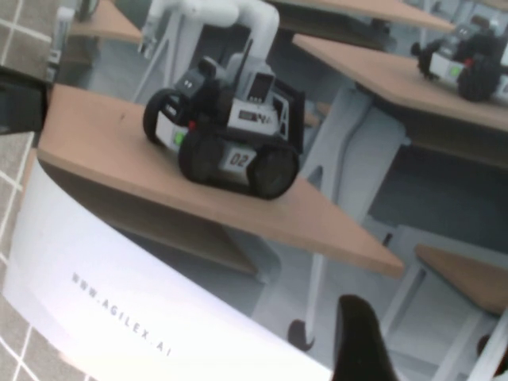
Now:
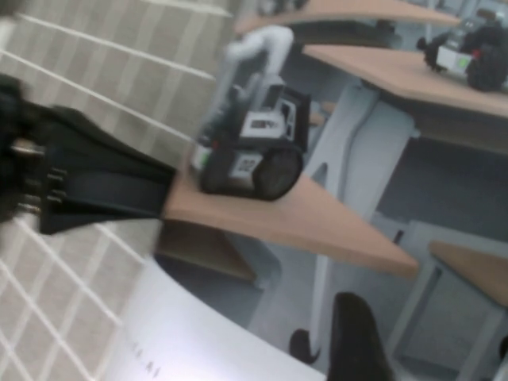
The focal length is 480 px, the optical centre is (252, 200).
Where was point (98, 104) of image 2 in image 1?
out of view
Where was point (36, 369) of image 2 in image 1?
out of view
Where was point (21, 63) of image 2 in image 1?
out of view
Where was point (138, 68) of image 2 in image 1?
out of view
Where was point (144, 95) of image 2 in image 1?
out of view
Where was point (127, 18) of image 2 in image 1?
out of view
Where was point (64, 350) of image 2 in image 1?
out of view
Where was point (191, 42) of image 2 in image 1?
out of view
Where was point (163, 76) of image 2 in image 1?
out of view
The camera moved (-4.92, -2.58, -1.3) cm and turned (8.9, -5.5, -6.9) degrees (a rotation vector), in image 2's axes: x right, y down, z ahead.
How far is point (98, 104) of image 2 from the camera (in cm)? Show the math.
In image 1: out of view, so can't triangulate
Depth by eye ≈ 37.0 cm
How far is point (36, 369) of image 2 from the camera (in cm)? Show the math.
In image 1: out of view, so can't triangulate
Depth by eye ≈ 33.4 cm
